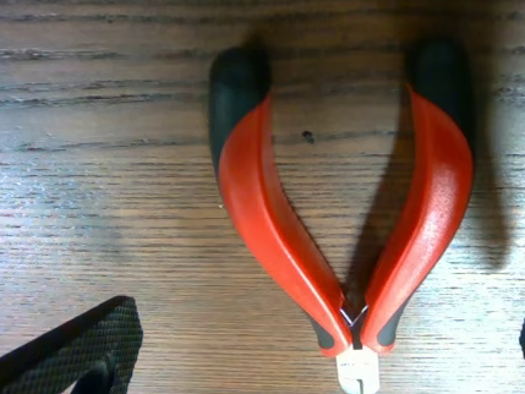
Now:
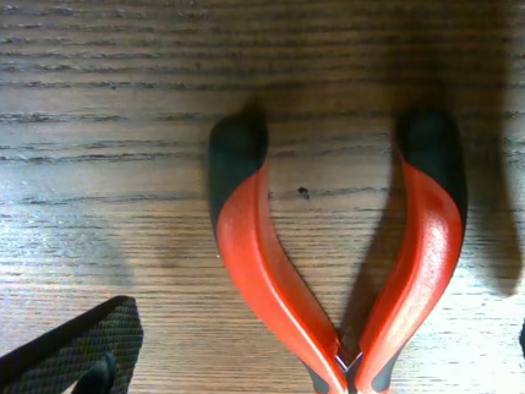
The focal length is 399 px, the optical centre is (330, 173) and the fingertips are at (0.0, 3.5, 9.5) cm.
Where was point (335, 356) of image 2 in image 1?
[341, 311]
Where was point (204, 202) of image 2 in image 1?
[206, 147]
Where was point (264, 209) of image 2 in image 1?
[268, 153]
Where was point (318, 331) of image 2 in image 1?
[323, 285]
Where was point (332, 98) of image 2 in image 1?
[338, 31]
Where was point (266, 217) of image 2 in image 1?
[269, 161]
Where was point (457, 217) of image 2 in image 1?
[467, 156]
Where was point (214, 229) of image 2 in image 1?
[216, 171]
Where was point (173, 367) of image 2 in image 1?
[175, 325]
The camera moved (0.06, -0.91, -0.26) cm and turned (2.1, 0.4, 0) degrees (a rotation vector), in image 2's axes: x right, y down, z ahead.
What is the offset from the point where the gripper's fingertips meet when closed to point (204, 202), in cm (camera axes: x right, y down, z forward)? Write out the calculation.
Match in image 1: (206, 147)
Lens distortion: small
Without the rotation = (206, 147) rotated by (-2.1, -0.4, 0) degrees = (203, 162)
Parallax in y = 162 - 202 = -40 px
Pixels from centre = 162 - 173 = -11 px
Depth = (focal length * move down - pixels from centre * move ahead) / parallax = (399 * (-0.91) - (-11) * (-0.26)) / (-40) = (-363.09 - 2.86) / (-40) = -365.95 / (-40) = 9.1 cm
Right of the camera = (x - centre x) * depth / focal length = (204 - 330) * 9.1 / 399 = -2.9 cm
Down from the camera = (y - centre y) * depth / focal length = (202 - 173) * 9.1 / 399 = 0.7 cm
From the fingertips = (right, down, depth) - fingertips = (-2.9, 0.7, 9.1) - (0.0, 3.5, 9.5) = (-2.9, -2.8, -0.4) cm
Is that point where the fingertips would close? no
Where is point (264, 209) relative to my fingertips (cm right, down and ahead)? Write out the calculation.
Match in image 1: (268, 153)
Lens distortion: small
Without the rotation = (268, 153) rotated by (-2.1, -0.4, 0) degrees = (265, 168)
Parallax in y = 168 - 209 = -41 px
Pixels from centre = 168 - 173 = -5 px
Depth = (focal length * move down - pixels from centre * move ahead) / parallax = (399 * (-0.91) - (-5) * (-0.26)) / (-41) = (-363.09 - 1.3) / (-41) = -364.39 / (-41) = 8.9 cm
Right of the camera = (x - centre x) * depth / focal length = (264 - 330) * 8.9 / 399 = -1.5 cm
Down from the camera = (y - centre y) * depth / focal length = (209 - 173) * 8.9 / 399 = 0.8 cm
From the fingertips = (right, down, depth) - fingertips = (-1.5, 0.8, 8.9) - (0.0, 3.5, 9.5) = (-1.5, -2.7, -0.6) cm
Is that point where the fingertips would close? no
